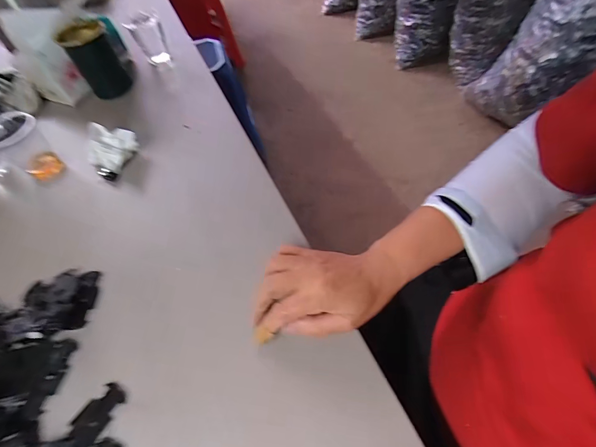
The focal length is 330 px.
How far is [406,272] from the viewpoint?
1.041ft

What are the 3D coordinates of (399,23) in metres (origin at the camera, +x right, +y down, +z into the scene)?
(0.492, -0.969, 1.585)

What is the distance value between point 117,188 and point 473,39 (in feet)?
5.043

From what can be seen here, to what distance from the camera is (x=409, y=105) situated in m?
1.602

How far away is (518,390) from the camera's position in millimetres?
249

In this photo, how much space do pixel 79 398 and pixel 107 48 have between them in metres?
0.526

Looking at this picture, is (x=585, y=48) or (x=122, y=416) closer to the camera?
(x=122, y=416)

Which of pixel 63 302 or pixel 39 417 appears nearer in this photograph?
pixel 39 417

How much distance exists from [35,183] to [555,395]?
0.669 m

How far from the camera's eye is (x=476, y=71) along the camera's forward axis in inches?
56.82

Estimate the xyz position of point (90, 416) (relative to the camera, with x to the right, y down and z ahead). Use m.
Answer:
(-0.184, 0.171, 0.290)

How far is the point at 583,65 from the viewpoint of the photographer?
41.59 inches

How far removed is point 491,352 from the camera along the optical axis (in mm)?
282

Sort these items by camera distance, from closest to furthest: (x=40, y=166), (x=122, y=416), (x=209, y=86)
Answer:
(x=122, y=416) → (x=40, y=166) → (x=209, y=86)

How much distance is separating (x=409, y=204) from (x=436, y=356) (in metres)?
0.943

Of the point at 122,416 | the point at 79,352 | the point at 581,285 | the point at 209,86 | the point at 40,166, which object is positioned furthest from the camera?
the point at 209,86

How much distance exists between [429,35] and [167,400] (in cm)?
180.9

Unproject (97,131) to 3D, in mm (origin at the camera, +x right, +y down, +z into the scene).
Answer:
(-284, -130, 463)

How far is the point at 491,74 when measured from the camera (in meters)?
1.310

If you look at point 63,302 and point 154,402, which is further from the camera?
point 63,302

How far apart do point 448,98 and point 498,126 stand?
289 mm

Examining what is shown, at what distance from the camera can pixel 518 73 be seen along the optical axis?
1.179 metres

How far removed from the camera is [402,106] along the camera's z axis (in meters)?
1.614
